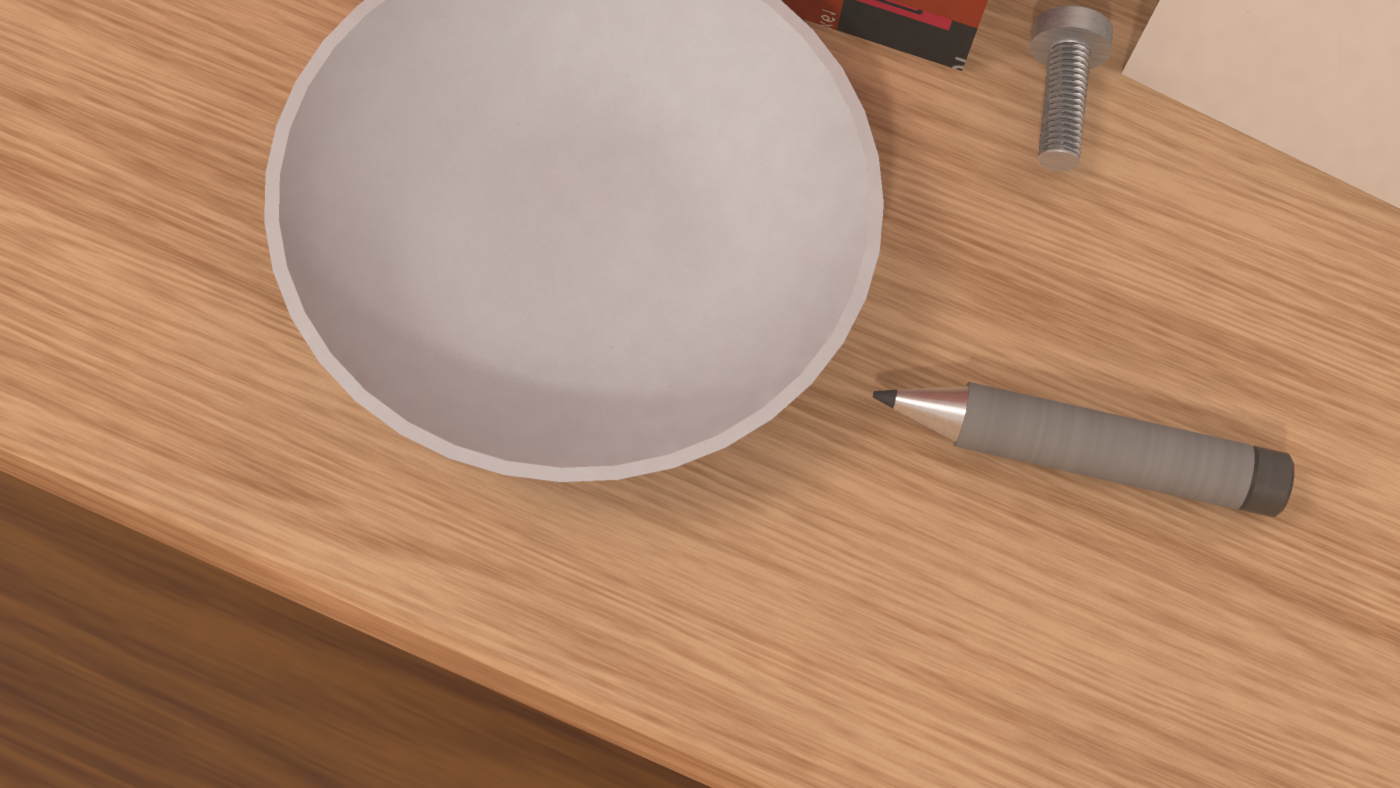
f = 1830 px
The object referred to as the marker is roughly 9.2 centimeters long.
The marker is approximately 1.4 centimeters in width.
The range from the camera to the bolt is 42.8 centimeters.
